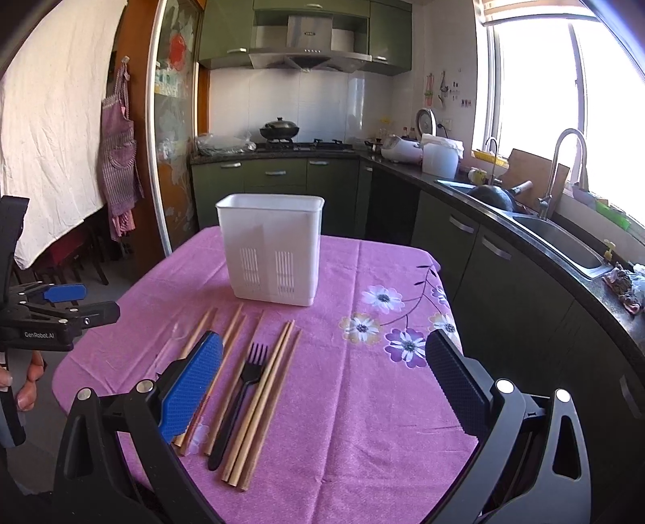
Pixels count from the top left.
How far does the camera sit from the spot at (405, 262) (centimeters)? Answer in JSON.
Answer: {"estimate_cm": 51}
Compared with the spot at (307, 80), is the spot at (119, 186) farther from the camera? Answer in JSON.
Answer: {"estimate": false}
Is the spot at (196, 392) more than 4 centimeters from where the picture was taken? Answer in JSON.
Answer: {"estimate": true}
